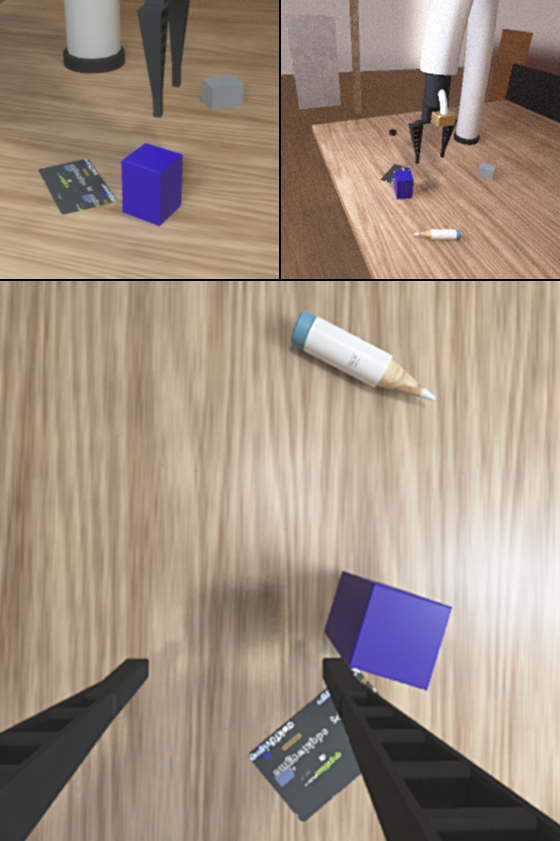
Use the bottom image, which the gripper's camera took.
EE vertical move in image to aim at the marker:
up
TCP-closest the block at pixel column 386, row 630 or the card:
block
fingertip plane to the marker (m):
0.06
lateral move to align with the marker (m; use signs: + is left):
-0.06
